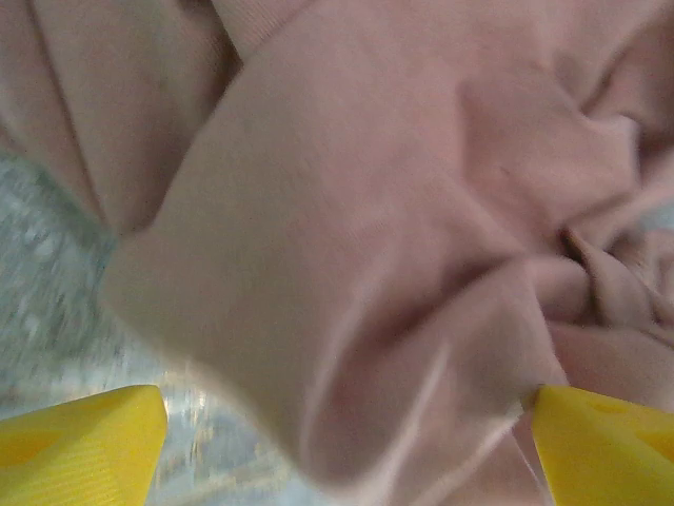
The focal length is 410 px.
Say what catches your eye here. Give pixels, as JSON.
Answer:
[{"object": "shirt", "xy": [348, 211]}]

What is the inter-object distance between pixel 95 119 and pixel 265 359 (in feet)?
0.213

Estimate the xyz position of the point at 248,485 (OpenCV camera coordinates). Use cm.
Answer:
(-3.2, 7.9, 13.9)

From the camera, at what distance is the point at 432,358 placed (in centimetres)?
9.1

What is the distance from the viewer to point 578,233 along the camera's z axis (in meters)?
0.150

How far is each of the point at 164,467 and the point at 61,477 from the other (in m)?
0.066

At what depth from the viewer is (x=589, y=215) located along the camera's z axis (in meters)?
0.152

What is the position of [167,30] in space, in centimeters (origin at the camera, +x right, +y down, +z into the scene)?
(-4.0, -5.1, 9.4)

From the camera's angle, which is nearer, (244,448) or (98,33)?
(98,33)

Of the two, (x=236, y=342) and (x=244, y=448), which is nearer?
(x=236, y=342)

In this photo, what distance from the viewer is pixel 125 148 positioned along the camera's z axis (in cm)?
9.5

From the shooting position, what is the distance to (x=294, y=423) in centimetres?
8.3

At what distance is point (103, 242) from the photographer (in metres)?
0.098

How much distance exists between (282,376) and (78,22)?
85 millimetres

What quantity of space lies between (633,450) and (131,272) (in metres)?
0.098

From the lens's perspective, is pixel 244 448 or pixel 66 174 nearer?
pixel 66 174

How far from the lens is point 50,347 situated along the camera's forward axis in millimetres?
98

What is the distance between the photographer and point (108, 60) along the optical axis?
0.295 ft
